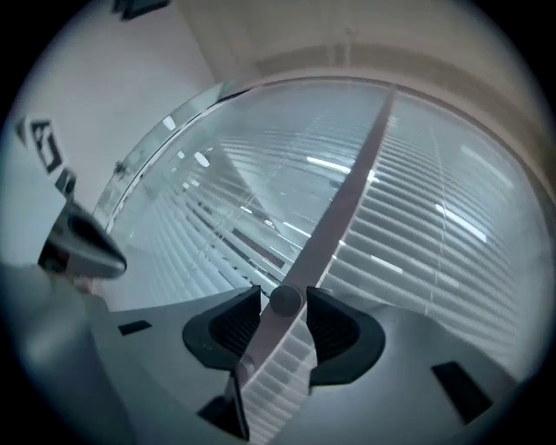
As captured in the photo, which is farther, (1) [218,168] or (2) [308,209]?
(1) [218,168]

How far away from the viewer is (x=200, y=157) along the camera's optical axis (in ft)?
1.325

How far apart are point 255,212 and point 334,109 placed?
41.6 cm

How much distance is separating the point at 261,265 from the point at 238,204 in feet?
0.417

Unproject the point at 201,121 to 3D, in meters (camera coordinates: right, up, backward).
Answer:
(-0.556, 0.709, -0.703)

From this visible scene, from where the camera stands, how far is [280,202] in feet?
0.718

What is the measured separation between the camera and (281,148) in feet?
0.945

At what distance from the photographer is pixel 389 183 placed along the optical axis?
0.174 metres

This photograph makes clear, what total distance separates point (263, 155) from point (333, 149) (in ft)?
0.524

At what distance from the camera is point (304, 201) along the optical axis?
0.207 metres

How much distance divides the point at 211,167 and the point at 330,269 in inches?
15.53

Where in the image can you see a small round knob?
(284, 299)

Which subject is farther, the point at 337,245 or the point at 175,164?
the point at 175,164

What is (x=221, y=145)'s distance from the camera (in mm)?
390

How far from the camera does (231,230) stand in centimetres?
22.2

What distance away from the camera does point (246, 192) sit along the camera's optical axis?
253 mm

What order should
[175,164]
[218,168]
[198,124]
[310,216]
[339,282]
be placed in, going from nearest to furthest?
[339,282] < [310,216] < [218,168] < [175,164] < [198,124]

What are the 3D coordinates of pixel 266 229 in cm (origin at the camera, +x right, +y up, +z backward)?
(-2.2, -1.2, -20.4)
